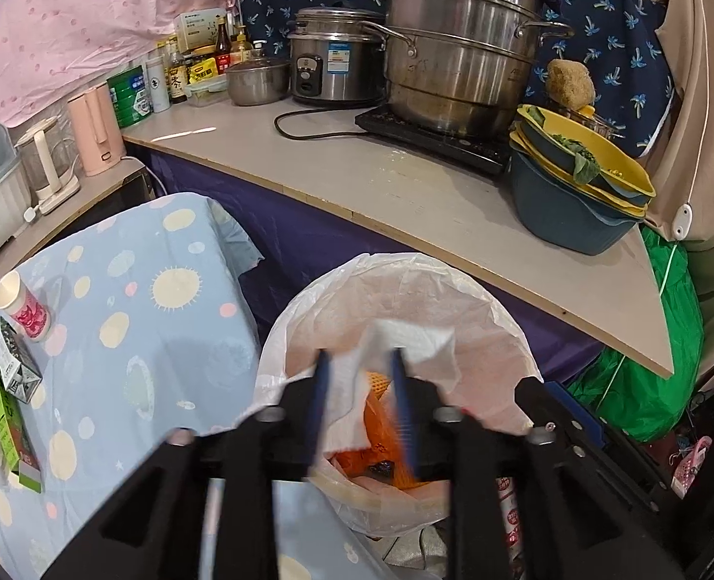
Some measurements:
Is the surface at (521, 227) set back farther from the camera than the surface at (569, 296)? yes
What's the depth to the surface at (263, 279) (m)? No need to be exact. The surface at (263, 279) appears at a camera distance of 0.74 m.
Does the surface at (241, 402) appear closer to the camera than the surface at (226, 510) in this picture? no
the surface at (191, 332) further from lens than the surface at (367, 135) no
